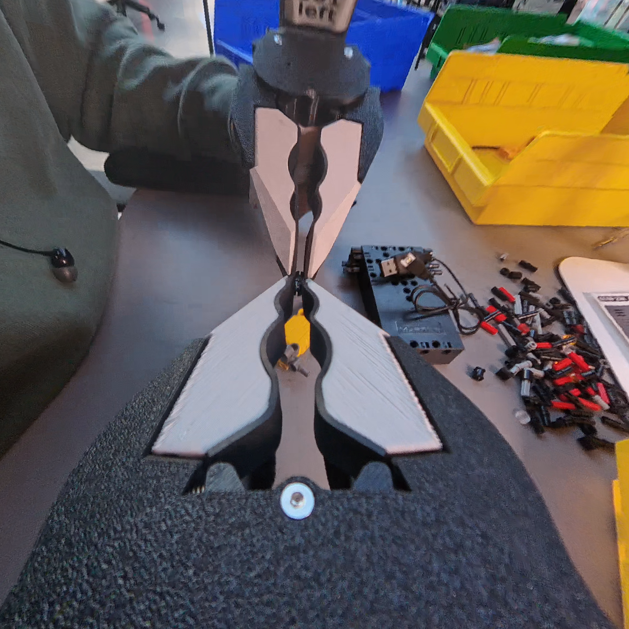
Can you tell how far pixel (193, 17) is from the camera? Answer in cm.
305.6

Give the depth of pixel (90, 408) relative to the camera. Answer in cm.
18.1

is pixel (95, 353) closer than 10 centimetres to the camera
no

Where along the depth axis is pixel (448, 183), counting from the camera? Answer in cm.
37.9

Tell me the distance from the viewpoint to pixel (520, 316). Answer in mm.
260

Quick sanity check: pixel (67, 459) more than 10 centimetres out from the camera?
yes

